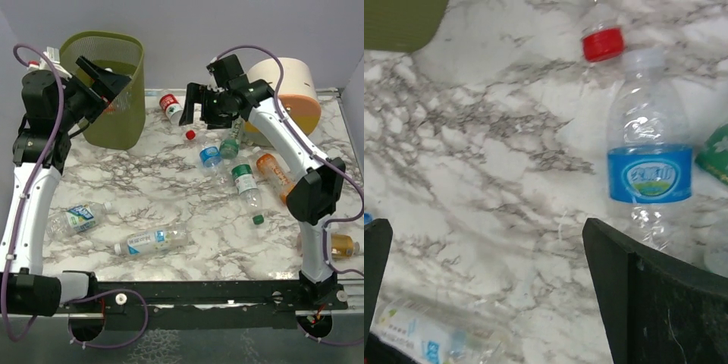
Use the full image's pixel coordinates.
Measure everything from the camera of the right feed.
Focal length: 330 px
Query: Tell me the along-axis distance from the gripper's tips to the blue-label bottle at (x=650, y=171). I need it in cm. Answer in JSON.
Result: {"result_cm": 8.2}
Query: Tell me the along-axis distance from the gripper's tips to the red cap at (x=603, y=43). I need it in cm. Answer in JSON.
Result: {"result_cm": 16.6}
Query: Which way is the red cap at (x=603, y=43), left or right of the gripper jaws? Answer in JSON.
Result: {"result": "right"}
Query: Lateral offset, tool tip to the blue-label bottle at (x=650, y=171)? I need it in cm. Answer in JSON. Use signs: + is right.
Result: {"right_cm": 12.1}
